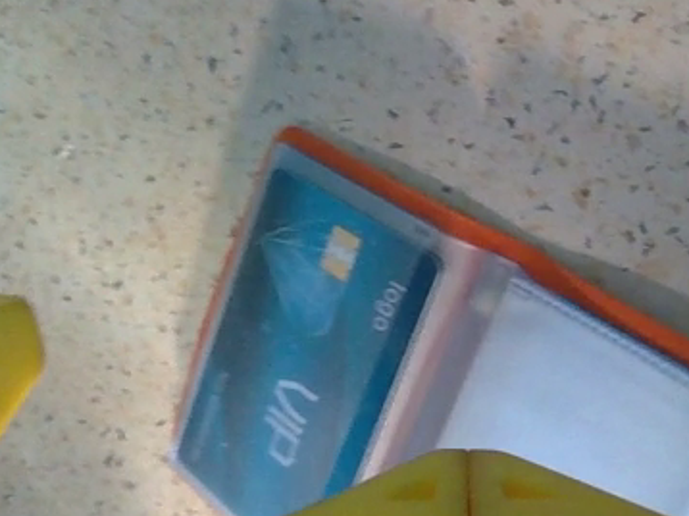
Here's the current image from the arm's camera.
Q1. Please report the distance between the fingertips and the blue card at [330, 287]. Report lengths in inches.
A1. 3.5

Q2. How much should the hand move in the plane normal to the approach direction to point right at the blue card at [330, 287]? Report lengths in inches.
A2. left by 1.2 and down by 0.8

